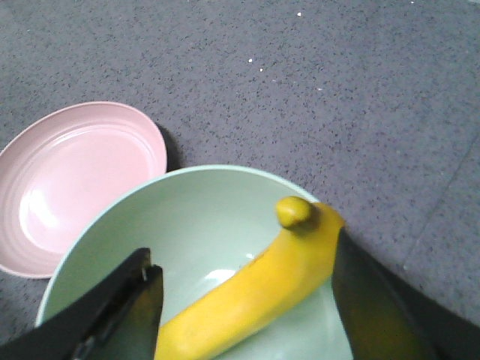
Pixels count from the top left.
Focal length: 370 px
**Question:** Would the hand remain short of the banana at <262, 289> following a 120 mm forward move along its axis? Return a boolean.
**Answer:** False

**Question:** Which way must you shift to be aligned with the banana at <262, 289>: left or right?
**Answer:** Right.

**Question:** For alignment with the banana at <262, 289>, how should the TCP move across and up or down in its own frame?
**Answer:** 12 mm right / 76 mm down.

